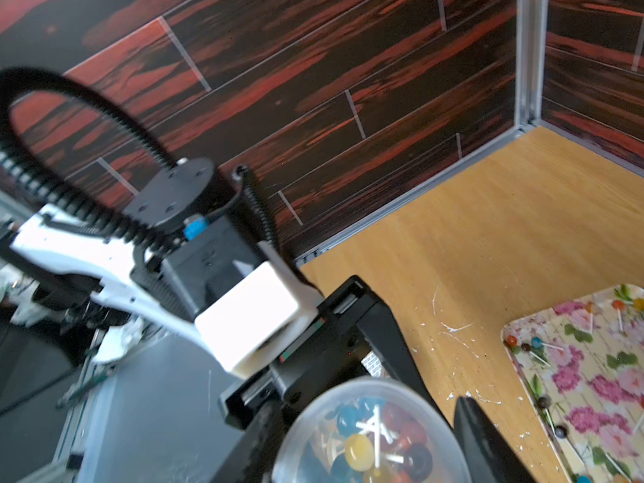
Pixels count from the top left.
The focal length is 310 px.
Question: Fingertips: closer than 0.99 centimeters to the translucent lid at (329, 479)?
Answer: No.

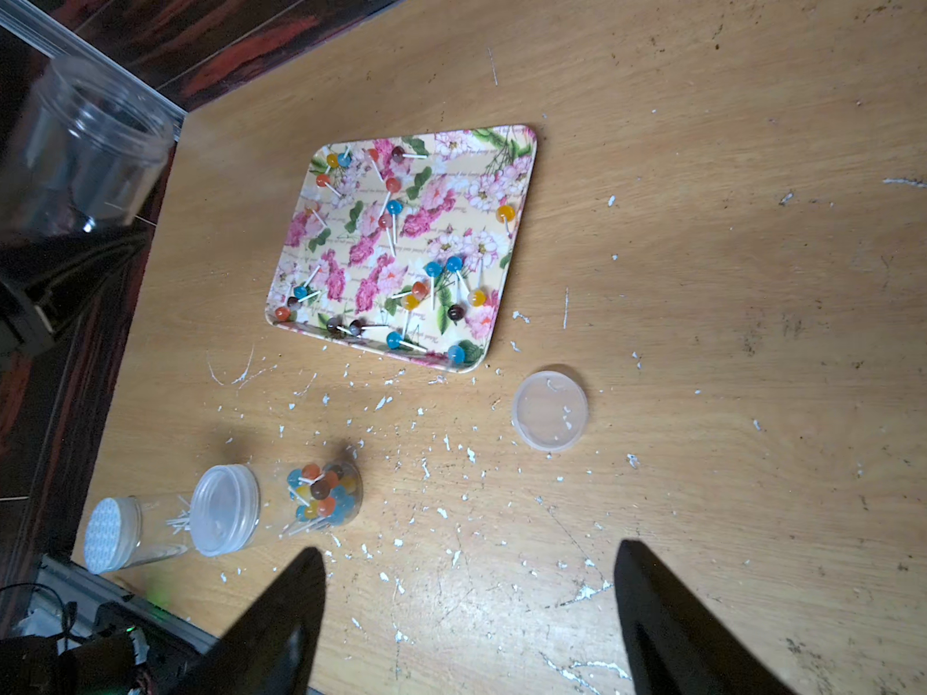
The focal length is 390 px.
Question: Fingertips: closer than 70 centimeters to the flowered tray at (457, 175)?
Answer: Yes.

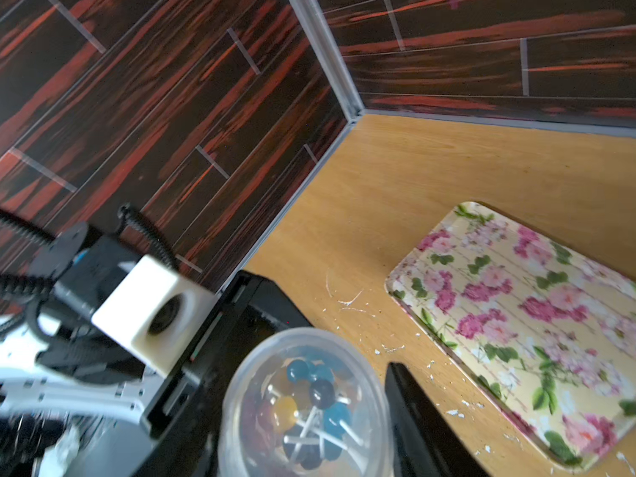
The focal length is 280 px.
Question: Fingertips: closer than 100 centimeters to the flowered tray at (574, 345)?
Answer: Yes.

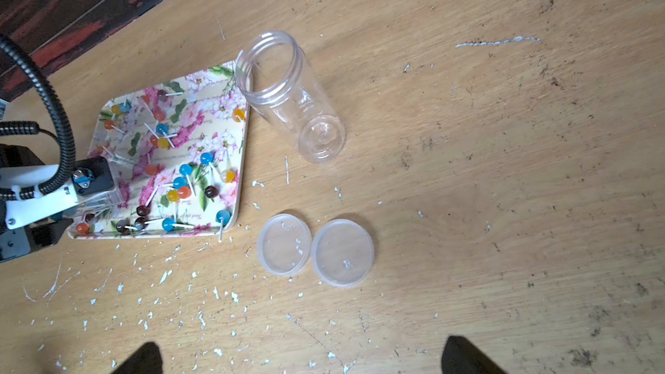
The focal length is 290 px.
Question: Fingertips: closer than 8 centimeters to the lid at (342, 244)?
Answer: No.

